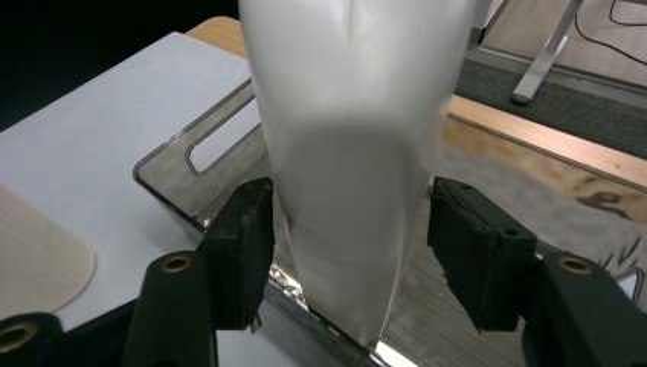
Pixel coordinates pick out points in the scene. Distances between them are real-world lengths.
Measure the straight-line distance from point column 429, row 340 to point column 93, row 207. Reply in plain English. It's about 287 millimetres.
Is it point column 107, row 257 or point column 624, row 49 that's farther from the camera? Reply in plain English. Point column 624, row 49 is the farther one.
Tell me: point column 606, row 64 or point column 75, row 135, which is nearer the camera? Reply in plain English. Going with point column 75, row 135.
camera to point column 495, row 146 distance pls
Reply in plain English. Close to 208 millimetres.
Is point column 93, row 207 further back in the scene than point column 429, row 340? yes
